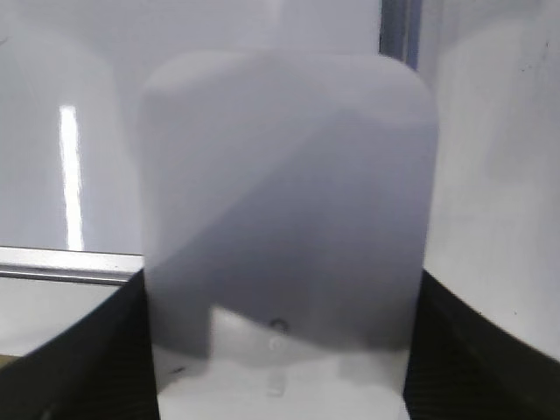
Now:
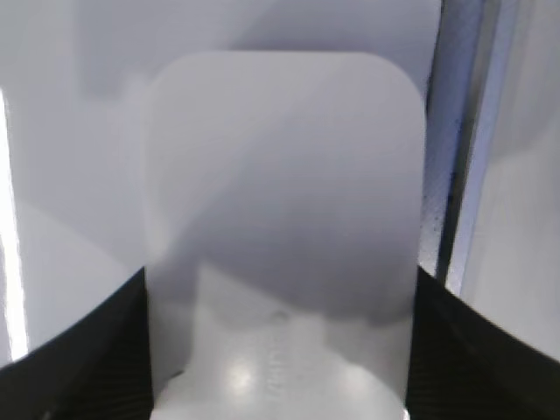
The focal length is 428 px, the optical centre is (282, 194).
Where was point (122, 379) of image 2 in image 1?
on the gripper
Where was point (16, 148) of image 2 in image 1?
out of view
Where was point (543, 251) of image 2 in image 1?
out of view
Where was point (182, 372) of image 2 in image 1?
moved
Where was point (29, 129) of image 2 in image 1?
out of view
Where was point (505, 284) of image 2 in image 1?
out of view
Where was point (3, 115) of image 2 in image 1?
out of view
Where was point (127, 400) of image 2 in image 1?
on the gripper
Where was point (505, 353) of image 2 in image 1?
on the gripper
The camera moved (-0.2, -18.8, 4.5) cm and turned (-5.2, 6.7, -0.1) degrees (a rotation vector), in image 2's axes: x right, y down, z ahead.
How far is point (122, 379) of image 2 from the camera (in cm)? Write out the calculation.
Match in image 1: it moves with the camera, so can't triangulate
Depth ≈ 8.2 cm
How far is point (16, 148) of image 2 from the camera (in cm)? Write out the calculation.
Match in image 1: out of view, so can't triangulate
Depth ≈ 13.1 cm
